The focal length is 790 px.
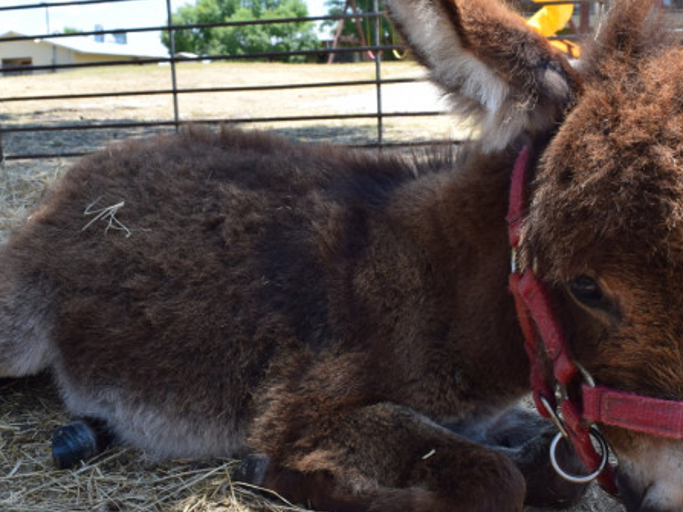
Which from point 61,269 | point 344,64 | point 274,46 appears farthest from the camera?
point 274,46

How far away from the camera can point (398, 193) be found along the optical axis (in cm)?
308

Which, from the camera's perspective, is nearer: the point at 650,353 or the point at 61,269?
the point at 650,353

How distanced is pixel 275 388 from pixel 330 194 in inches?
32.0

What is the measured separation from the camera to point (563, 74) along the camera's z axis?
2.25 metres

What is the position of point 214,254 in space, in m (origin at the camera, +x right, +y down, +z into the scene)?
(-0.50, -0.01, 3.17)

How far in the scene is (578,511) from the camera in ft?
8.83

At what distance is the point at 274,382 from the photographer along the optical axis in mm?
2867

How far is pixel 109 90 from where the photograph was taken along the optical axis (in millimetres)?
18491

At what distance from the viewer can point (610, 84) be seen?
7.06 ft

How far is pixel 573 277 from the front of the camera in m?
2.03

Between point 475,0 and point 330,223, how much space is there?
1079mm

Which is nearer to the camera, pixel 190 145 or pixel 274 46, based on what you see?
pixel 190 145

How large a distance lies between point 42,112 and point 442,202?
12740mm

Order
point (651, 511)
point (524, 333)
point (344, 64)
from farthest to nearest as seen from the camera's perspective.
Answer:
point (344, 64) → point (524, 333) → point (651, 511)

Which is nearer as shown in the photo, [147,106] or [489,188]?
[489,188]

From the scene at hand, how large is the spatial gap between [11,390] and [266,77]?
18213 mm

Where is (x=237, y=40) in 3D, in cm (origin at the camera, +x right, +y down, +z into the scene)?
(-753, -1575, 5850)

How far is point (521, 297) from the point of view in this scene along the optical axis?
86.8 inches

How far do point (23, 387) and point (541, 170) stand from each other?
2.78 meters

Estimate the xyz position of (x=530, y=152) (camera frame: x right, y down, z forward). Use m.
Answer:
(0.55, -0.30, 2.28)

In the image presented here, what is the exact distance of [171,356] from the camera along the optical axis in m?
3.07

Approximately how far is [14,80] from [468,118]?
2624cm
